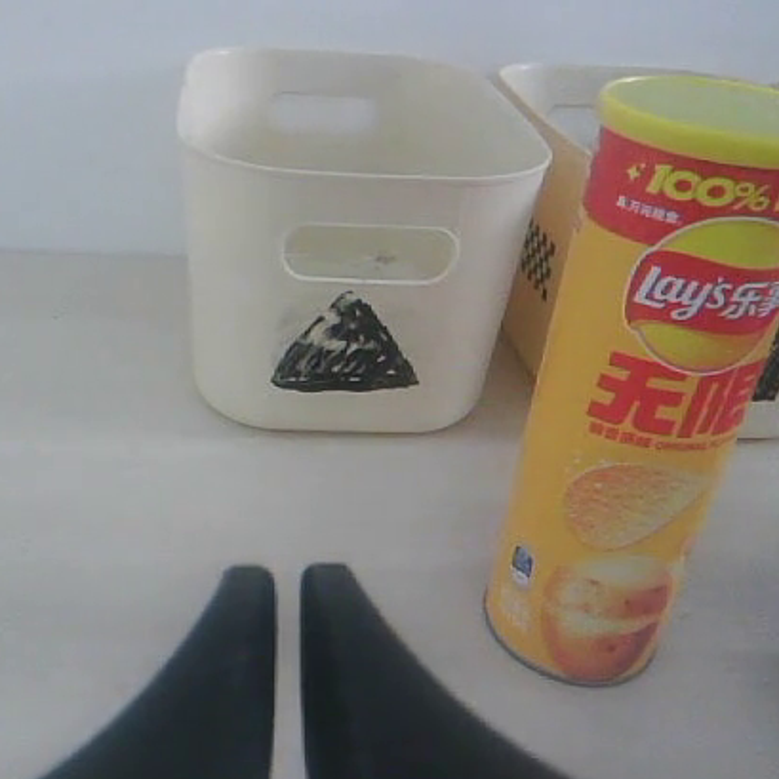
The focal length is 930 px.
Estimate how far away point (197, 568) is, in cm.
38.6
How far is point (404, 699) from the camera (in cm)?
8.1
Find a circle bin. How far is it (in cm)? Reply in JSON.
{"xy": [360, 185], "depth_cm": 38.5}
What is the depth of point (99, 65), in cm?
58.8
